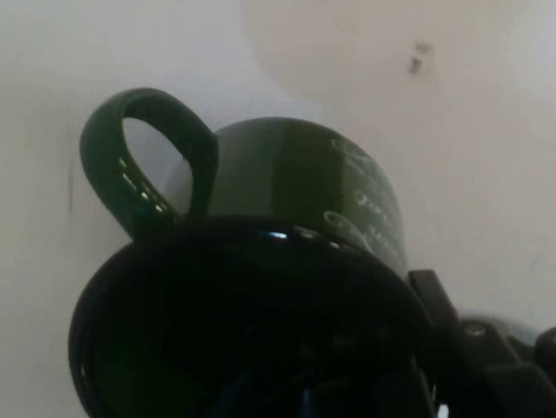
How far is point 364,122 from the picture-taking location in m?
0.348

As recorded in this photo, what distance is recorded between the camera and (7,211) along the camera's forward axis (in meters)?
0.399

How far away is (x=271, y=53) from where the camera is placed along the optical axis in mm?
353

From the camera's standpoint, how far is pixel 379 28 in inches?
13.39

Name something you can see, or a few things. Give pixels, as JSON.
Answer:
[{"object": "green mug", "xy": [305, 178]}]

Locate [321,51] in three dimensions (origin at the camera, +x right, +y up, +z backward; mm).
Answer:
(21, 78, -348)

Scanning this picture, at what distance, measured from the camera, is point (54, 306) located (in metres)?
0.401

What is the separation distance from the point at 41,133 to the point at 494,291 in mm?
252

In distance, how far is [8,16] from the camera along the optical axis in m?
0.381

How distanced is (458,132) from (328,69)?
0.071 meters

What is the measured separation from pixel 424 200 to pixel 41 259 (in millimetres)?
214

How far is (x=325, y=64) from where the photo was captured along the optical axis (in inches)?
13.70

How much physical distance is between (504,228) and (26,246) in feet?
0.846

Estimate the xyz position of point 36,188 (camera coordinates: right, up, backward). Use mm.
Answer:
(-134, 11, -393)

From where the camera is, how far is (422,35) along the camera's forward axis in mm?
336
